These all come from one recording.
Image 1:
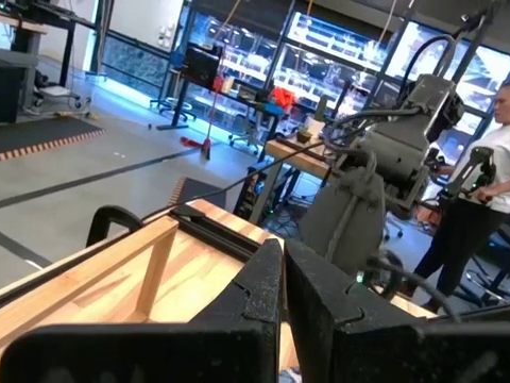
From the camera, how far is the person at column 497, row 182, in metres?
2.03 meters.
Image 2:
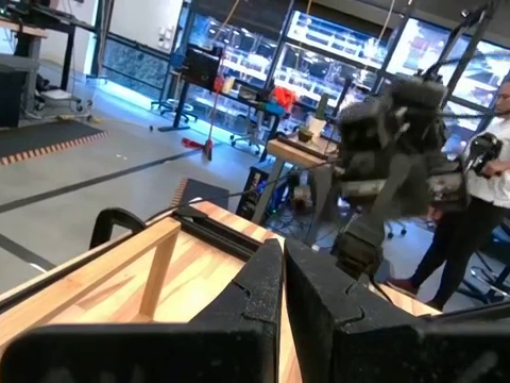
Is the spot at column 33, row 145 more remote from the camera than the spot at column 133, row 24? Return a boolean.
False
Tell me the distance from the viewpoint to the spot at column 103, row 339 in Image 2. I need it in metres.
0.03 meters.
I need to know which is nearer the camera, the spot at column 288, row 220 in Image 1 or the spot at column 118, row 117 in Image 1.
The spot at column 288, row 220 in Image 1.
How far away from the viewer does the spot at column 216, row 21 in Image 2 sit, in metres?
4.59 meters.
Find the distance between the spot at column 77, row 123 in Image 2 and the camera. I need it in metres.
3.97 meters.
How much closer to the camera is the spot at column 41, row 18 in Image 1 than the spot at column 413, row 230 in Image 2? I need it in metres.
0.93 meters.
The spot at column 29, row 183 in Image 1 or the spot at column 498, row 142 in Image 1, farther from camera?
The spot at column 29, row 183 in Image 1.
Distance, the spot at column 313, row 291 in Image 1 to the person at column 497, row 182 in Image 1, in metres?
2.42 meters.
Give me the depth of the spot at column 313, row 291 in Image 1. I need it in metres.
0.07 meters.
